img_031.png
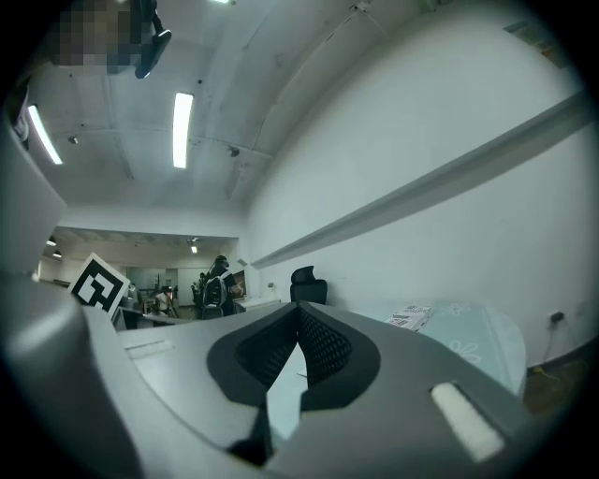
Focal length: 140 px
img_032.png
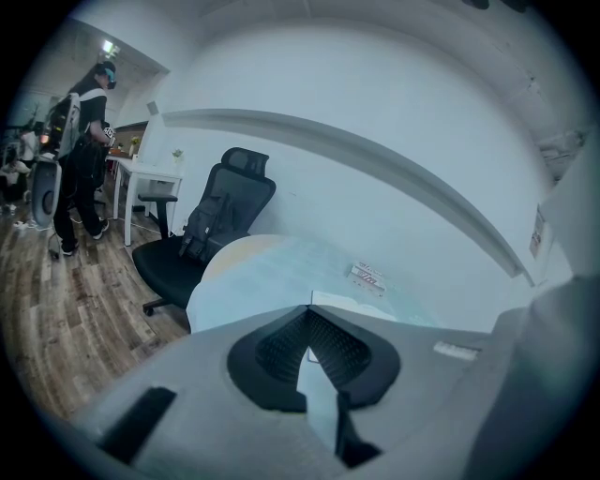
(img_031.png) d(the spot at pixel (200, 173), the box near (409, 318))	3.41 m
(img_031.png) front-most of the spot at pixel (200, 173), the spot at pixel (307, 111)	The spot at pixel (307, 111)
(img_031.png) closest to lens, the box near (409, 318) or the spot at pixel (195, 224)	The box near (409, 318)
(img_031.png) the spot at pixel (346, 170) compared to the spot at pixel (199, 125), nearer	The spot at pixel (346, 170)
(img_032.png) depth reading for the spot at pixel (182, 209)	1.29 m
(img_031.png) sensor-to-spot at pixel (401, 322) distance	0.48 m
